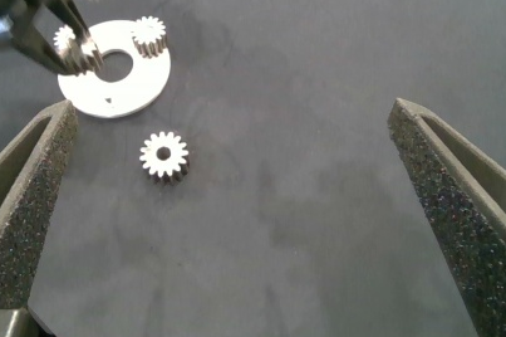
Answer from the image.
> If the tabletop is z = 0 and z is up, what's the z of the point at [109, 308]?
0.0 inches
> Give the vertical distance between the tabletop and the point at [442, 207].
12.7 inches
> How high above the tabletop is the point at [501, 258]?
13.4 inches
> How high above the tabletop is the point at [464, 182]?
13.1 inches
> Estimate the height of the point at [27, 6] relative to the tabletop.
7.1 inches
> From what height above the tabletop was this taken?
16.6 inches
